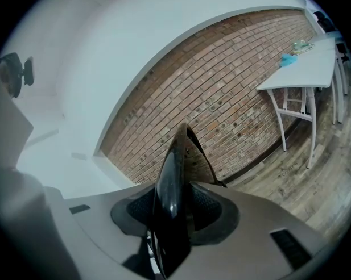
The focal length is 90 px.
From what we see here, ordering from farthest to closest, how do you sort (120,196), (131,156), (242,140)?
(131,156), (242,140), (120,196)

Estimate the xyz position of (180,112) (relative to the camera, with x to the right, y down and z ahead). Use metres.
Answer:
(0.043, -0.226, 0.687)

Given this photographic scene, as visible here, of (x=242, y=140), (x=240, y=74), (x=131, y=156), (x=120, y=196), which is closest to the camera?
(x=120, y=196)

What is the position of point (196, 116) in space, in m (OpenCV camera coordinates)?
(0.169, -0.196, 0.677)

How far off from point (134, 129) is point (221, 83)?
87.8cm

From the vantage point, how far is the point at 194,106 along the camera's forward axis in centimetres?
65.3

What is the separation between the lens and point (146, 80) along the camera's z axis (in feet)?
2.030

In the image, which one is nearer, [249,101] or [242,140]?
[249,101]

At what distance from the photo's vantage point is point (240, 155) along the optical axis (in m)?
0.741

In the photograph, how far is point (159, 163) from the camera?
910 mm

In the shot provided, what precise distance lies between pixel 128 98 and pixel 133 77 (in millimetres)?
251

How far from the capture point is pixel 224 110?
62.3 cm

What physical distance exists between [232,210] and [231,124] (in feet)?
2.537

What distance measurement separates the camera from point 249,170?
2.478 ft

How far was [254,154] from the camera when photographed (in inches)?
28.02

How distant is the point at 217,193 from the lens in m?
0.069

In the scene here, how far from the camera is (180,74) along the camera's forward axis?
0.574 metres

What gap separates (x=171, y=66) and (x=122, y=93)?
0.443 m

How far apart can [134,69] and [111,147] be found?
3.068 ft

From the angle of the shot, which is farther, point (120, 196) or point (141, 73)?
point (141, 73)

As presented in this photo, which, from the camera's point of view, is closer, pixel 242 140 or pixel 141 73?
pixel 141 73

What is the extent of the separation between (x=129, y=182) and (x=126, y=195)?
1.351 meters

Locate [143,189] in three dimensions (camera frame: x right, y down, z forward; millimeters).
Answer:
(-32, 51, 79)
